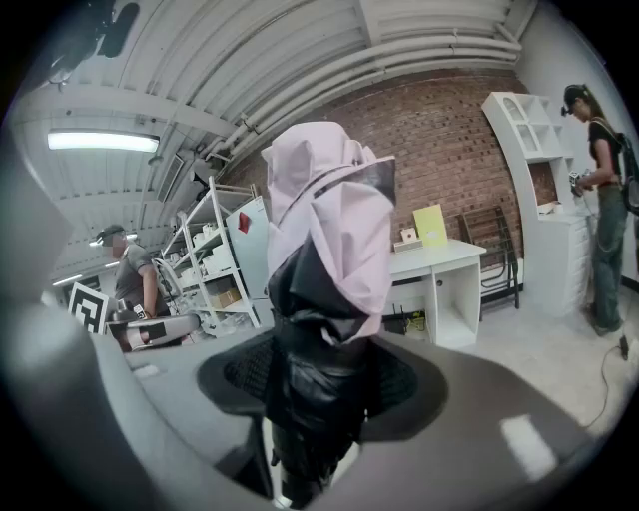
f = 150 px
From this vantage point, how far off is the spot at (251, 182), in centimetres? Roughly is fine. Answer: 189
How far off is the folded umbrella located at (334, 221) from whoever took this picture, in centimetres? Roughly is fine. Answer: 6
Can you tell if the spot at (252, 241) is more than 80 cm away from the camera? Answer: Yep
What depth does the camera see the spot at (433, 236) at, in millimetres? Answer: 1094
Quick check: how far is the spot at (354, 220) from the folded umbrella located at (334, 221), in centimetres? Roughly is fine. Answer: 1
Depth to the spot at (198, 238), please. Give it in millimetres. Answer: 1619
